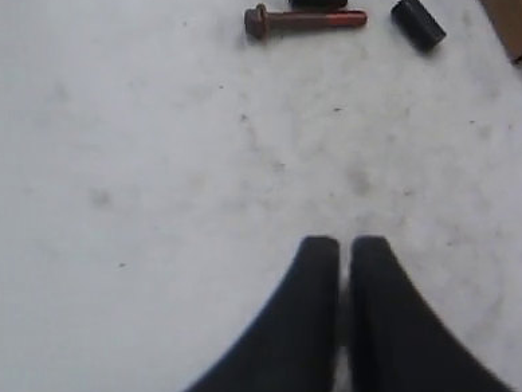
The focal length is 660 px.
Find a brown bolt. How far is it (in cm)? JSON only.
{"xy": [259, 20], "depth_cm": 36.4}
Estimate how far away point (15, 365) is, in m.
0.29
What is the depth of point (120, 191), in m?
0.33
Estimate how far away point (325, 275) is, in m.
0.10
